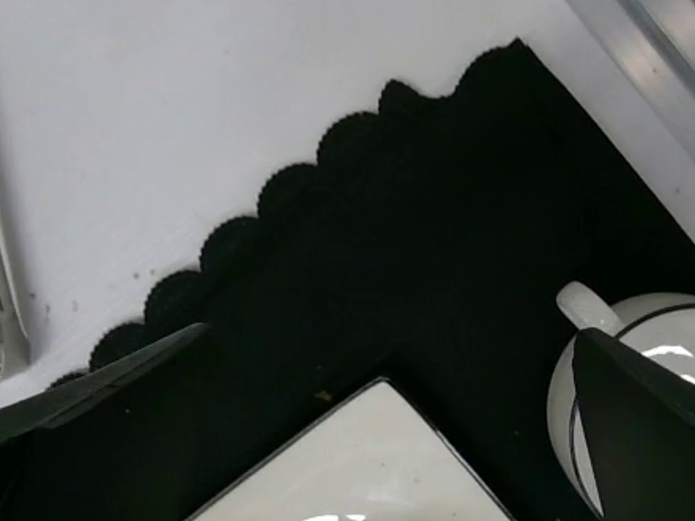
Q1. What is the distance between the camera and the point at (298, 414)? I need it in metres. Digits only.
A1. 0.296

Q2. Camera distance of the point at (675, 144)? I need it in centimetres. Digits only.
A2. 28.5

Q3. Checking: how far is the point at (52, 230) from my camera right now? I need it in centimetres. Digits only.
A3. 31.9

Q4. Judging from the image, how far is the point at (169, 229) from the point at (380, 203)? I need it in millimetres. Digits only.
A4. 104

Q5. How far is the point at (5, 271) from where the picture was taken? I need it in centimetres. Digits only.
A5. 32.3

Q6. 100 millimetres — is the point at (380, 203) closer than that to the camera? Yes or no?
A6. No.

